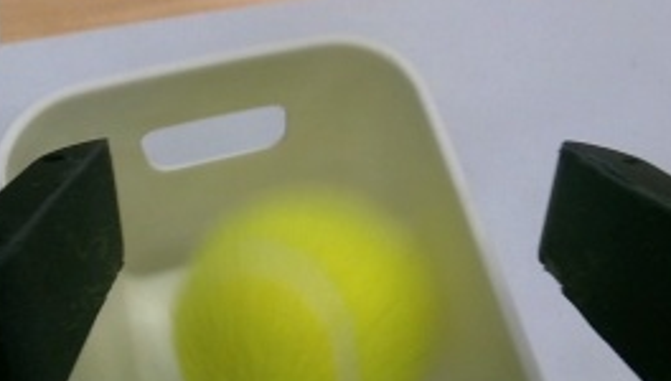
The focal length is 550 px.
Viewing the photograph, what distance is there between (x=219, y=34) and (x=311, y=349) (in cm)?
17.2

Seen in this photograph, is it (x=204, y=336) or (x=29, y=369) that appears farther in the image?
(x=204, y=336)

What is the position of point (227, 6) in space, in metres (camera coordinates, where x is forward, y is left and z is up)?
(0.291, 0.057, 0.096)

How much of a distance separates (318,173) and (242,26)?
0.378 feet

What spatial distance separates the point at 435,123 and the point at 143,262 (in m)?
0.120

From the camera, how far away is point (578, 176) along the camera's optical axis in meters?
0.096

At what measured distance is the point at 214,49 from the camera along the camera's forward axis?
253 mm

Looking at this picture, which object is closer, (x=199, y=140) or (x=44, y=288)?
(x=44, y=288)

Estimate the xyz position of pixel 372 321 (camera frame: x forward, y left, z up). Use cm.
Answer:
(13.8, -0.9, -3.3)

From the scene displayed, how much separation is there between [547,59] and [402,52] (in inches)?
2.67

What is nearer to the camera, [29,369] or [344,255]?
[29,369]

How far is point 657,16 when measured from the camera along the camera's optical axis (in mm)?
283

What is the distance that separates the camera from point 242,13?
0.263m

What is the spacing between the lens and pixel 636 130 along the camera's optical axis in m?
0.253

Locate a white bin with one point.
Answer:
(468, 298)

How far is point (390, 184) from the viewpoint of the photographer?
0.514 ft

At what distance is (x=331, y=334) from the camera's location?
0.135 metres

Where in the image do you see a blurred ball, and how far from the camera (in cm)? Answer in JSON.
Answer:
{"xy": [306, 326], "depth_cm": 13.5}

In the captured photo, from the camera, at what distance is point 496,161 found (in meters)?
0.241
